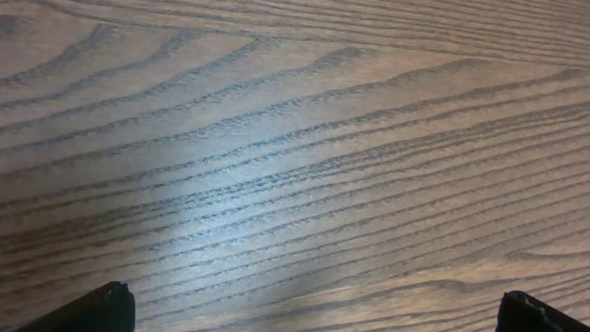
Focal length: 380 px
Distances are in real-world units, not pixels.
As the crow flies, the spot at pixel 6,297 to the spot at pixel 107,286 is 7 cm.
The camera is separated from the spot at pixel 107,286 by 9 cm.
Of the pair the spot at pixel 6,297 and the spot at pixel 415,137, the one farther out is the spot at pixel 415,137.
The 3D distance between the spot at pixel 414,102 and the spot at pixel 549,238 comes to 13 cm.
